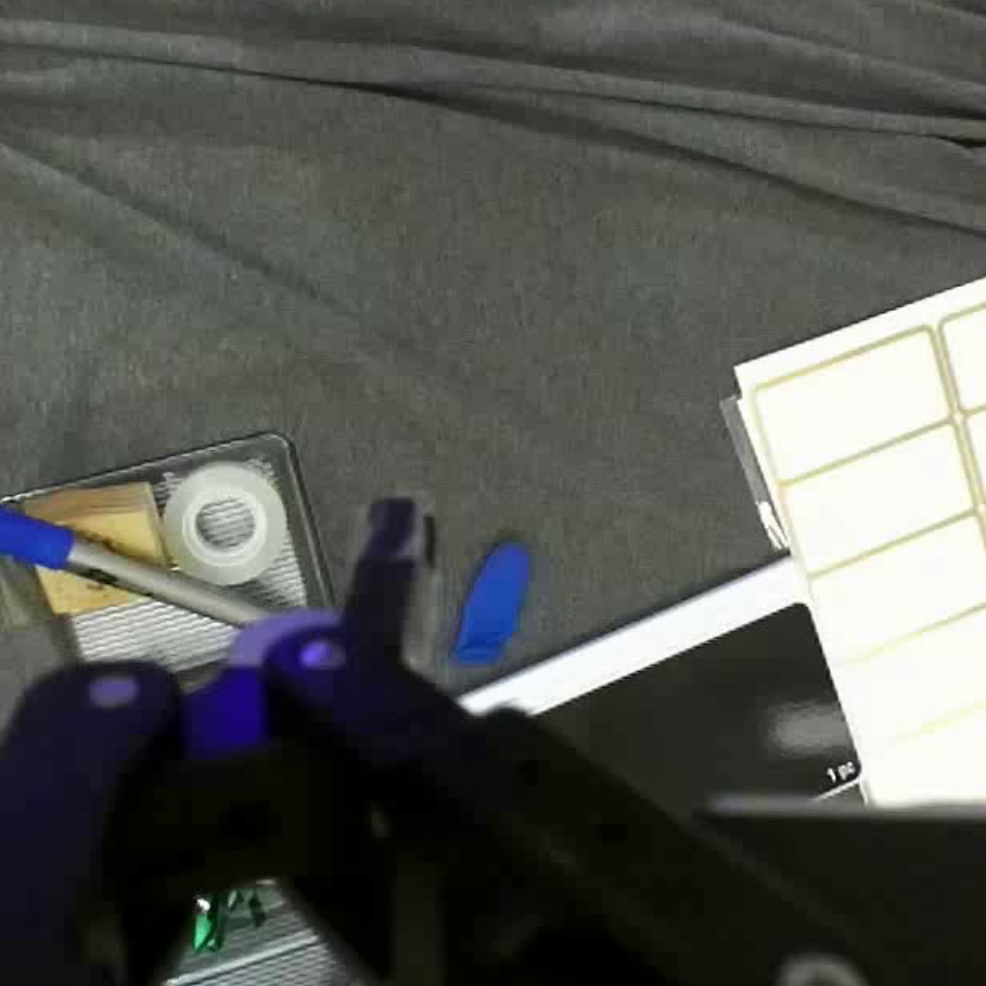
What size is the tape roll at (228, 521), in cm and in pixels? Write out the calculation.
Actual size ~ 5.2 cm
Edges: (164, 524), (287, 524)
Apparent size = 287 - 164 = 123 px
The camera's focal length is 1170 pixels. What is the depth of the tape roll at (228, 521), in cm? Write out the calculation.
Depth = focal length * actual size / apparent size = 1170 * 5.2 / 123 = 49.5 cm
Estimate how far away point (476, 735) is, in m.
0.095
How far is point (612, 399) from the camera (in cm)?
56.8
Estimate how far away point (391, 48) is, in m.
0.516
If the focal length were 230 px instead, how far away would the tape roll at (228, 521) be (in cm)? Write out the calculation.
Depth = focal length * actual size / apparent size = 230 * 5.2 / 123 = 9.7 cm
